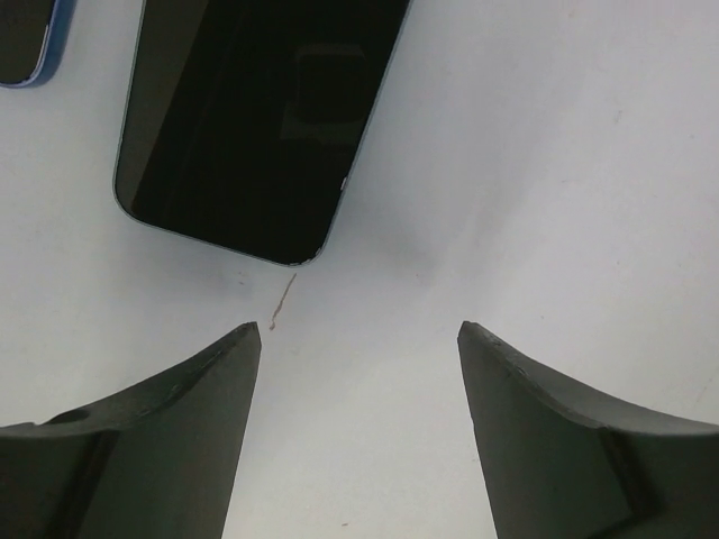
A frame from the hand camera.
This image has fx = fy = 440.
Q1. What depth would a depth sensor at the camera report for the spot at (574, 19)?
A) 244 millimeters
B) 142 millimeters
A1. B

Q2. What depth would a depth sensor at the camera report for the spot at (367, 215)?
A) 322 millimeters
B) 156 millimeters
A2. B

Q3. What depth would a depth sensor at the camera report for the spot at (157, 450)?
A) 77 millimeters
B) 117 millimeters
A3. A

Q4. What depth would a depth sensor at the camera report for the spot at (57, 323)?
A) 345 millimeters
B) 156 millimeters
C) 105 millimeters
D) 232 millimeters
A4. B

Q5. What depth would a depth sensor at the camera report for the spot at (654, 82)?
A) 74 millimeters
B) 153 millimeters
A5. B

Q6. What depth would a depth sensor at the camera report for the spot at (680, 99)?
A) 156 millimeters
B) 57 millimeters
C) 35 millimeters
D) 95 millimeters
A6. A

Q7. Can you measure the spot at (680, 99) to the spot at (574, 19)?
A) 90 millimeters
B) 51 millimeters
C) 29 millimeters
D) 158 millimeters
A7. B

Q8. Give the 3D distance separating the spot at (367, 215) and the spot at (157, 450).
A) 37 millimeters
B) 62 millimeters
C) 23 millimeters
D) 102 millimeters
A8. D

